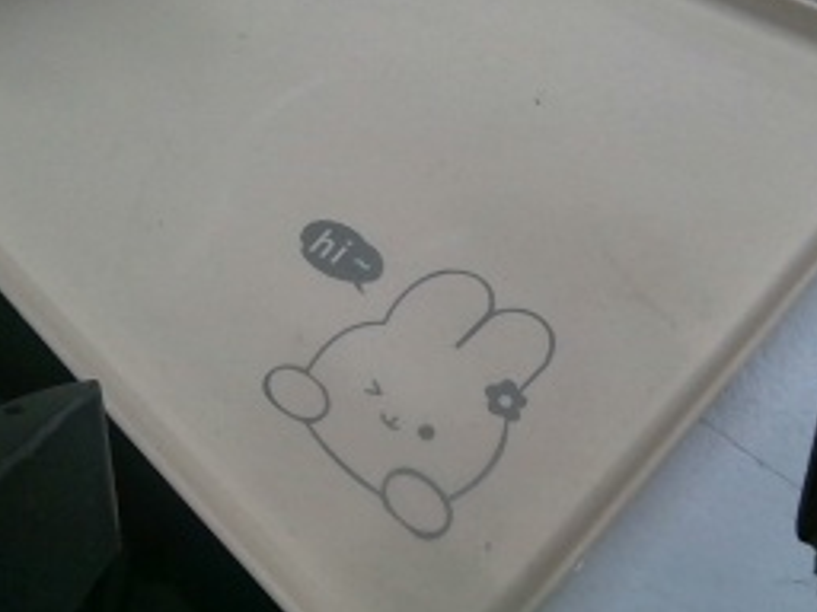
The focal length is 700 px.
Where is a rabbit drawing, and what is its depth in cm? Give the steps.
Position in the image: (410, 403)
Edge pixels: (343, 465), (496, 303)
Size in the image = sqrt((496 - 343)^2 + (465 - 303)^2) = 223 px
True size ≈ 6.6 cm
Depth = focal length * true size / size in the image = 700 * 6.6 / 223 = 20.7 cm
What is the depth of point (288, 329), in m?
0.210
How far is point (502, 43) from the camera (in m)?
0.265
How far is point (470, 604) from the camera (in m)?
0.168
